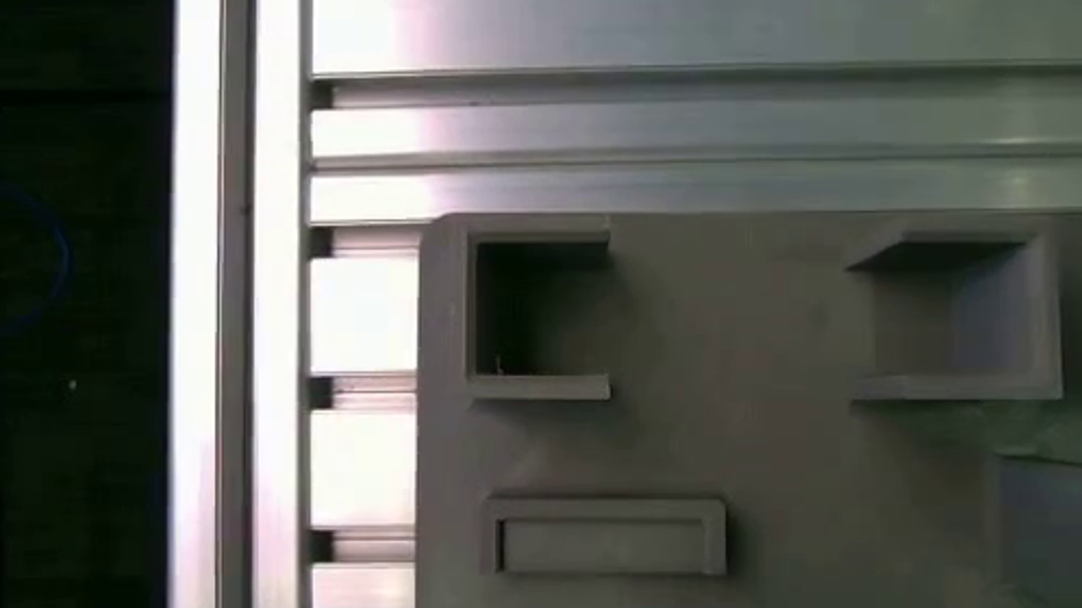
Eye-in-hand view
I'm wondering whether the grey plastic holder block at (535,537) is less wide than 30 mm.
Yes
